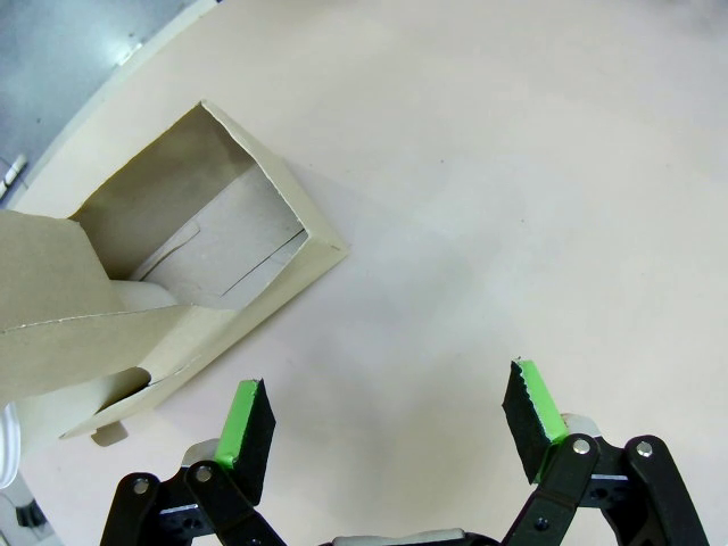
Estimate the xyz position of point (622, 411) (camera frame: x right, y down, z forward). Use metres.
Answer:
(0.162, 0.083, 0.214)

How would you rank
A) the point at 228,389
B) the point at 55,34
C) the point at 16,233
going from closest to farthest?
1. the point at 16,233
2. the point at 228,389
3. the point at 55,34

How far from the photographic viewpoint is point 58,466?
0.889 ft

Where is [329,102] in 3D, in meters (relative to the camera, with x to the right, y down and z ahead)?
(-0.022, -0.114, 0.250)

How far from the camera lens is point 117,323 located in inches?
4.99

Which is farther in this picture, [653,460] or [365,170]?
[365,170]

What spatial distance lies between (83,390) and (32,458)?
25.5 cm

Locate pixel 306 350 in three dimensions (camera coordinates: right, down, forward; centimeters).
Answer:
(-3.4, 4.3, 24.4)

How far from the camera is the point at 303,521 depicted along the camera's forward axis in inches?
9.37

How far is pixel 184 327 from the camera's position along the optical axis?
0.168 meters

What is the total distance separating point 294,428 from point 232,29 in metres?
0.291

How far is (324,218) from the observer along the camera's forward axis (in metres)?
0.243

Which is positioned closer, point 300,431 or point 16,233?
point 16,233

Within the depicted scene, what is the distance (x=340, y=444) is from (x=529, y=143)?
0.217 m

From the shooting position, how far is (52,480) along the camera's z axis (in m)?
0.272

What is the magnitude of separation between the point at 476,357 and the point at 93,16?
2.231 metres

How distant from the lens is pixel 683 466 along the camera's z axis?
203 mm

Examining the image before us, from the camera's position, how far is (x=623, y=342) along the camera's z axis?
216mm

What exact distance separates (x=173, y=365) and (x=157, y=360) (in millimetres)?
17

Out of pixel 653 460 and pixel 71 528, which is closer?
pixel 653 460

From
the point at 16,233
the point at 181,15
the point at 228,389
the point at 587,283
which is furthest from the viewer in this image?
the point at 181,15

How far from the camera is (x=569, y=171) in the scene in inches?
8.93

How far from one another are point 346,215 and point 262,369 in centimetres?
10.8
